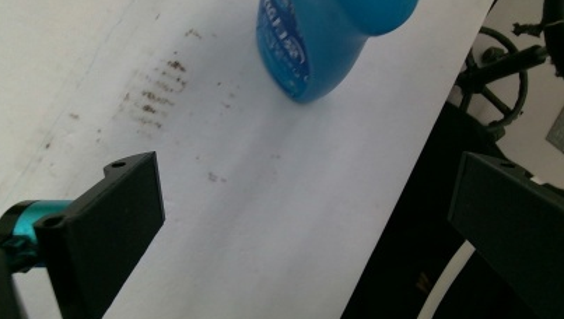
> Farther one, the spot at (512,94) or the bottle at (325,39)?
the spot at (512,94)
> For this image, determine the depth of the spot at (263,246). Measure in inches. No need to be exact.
11 inches
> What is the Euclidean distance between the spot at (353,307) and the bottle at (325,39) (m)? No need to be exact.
0.29 metres
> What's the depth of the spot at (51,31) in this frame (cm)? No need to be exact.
25 centimetres
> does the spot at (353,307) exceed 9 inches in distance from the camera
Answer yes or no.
yes
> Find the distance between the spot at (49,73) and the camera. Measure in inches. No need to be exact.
10 inches
